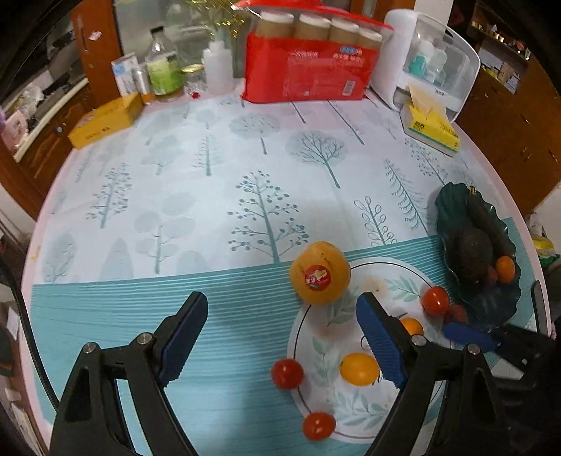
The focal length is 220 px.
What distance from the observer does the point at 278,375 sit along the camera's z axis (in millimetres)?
145

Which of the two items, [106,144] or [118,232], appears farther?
[106,144]

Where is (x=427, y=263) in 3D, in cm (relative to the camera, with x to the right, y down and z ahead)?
(18.6, 3.3, 22.3)

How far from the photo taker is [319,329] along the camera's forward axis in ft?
0.61

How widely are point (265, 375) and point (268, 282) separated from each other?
89 millimetres

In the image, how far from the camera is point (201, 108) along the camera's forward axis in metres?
0.35

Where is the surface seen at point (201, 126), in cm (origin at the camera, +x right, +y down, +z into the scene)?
(-13.6, -19.3, 32.2)

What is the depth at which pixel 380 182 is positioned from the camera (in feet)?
0.92

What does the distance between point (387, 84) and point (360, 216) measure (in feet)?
1.27

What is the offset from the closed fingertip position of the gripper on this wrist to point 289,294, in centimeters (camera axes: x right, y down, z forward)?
(1.0, 1.9, 7.0)

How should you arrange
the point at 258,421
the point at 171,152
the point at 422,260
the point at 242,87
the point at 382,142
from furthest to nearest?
the point at 242,87 > the point at 382,142 > the point at 171,152 > the point at 422,260 > the point at 258,421

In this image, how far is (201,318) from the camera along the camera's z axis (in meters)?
0.10

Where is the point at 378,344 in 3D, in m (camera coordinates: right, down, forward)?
(0.045, 0.048, 0.081)

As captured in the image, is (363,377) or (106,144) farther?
(106,144)

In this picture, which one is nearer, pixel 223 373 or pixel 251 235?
pixel 223 373

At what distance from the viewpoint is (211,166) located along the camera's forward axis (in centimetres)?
27.4

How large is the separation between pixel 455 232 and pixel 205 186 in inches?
13.03

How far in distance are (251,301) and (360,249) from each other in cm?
12.9

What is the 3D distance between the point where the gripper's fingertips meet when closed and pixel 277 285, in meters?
0.07

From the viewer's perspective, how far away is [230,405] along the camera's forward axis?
0.15 m

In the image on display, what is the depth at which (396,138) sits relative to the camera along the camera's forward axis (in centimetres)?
34.6

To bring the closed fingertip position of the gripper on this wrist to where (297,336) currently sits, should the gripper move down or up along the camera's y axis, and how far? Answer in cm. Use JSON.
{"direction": "down", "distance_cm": 5.5}

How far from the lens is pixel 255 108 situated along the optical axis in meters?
0.35

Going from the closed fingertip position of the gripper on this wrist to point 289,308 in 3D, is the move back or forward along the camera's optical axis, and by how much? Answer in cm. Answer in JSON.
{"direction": "forward", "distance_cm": 6.4}

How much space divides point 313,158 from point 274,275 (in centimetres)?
17.9

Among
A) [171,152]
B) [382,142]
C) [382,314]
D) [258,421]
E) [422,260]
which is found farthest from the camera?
[382,142]

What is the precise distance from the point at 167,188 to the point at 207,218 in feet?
0.27
